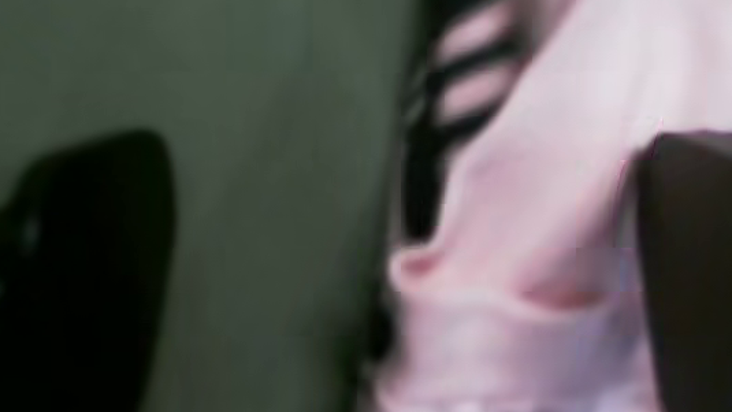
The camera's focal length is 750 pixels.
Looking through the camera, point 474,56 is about 0.117 m away.
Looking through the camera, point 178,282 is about 0.127 m away.
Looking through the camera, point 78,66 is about 0.114 m away.
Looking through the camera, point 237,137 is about 0.124 m away.
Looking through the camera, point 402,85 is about 0.128 m away.
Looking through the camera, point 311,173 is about 0.130 m away.
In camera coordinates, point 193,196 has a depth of 0.124 m.
